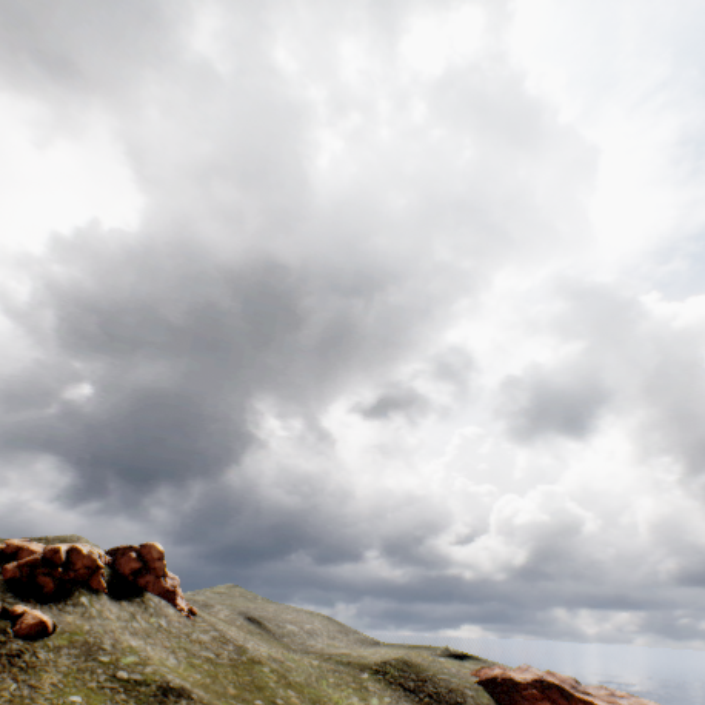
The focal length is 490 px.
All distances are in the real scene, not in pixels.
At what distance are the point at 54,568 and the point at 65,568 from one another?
5.24 ft

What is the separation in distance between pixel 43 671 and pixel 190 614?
24.5 meters

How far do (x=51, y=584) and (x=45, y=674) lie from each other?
14.8 m

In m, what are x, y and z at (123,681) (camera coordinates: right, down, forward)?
(-22.50, 33.01, 46.67)

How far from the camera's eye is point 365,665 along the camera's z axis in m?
69.2

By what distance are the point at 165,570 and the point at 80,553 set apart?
1341 cm

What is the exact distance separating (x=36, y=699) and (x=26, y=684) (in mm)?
2360

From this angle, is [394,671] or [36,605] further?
[394,671]

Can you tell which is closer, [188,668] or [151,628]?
[188,668]

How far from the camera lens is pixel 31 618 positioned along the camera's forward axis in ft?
163

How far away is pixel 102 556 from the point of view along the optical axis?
214ft

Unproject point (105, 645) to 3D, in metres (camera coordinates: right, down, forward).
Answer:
(-26.59, 32.28, 51.37)

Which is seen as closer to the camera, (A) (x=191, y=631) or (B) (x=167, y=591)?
(A) (x=191, y=631)

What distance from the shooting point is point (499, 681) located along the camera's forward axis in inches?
2660

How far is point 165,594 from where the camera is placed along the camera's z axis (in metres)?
70.0

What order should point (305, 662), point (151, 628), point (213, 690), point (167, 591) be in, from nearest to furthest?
point (213, 690)
point (151, 628)
point (305, 662)
point (167, 591)

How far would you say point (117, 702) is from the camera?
43.3 metres

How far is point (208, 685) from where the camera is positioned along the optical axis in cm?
5103

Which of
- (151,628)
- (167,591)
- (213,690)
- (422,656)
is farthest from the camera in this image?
(422,656)

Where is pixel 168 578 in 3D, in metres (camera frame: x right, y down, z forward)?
(-27.66, 34.96, 72.44)

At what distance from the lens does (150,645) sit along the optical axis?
5563cm

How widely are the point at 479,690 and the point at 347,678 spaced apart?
19.4 m

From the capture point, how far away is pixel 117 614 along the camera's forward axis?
5879 cm
